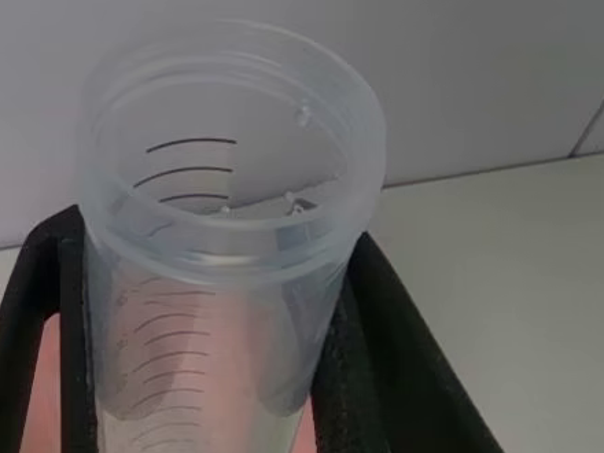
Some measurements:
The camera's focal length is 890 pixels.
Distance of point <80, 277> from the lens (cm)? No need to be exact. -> About 11 cm from the camera.
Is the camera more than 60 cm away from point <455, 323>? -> No.
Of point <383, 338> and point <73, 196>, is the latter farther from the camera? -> Yes.
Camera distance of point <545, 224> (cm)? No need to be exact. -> Point <545, 224> sits about 40 cm away.
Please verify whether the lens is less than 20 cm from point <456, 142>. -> No.
